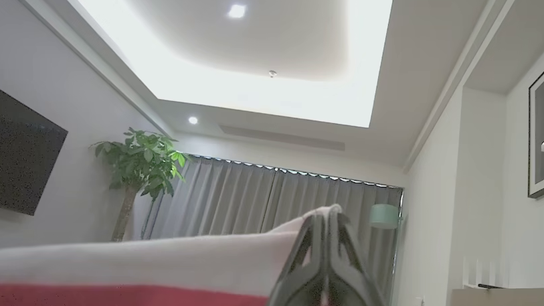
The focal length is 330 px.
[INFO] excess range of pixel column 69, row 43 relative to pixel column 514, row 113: 1.2 m.
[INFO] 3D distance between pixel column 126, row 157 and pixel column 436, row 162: 2.9 m.
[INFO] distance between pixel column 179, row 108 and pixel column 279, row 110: 1.2 m.
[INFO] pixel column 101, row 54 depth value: 3.2 m.
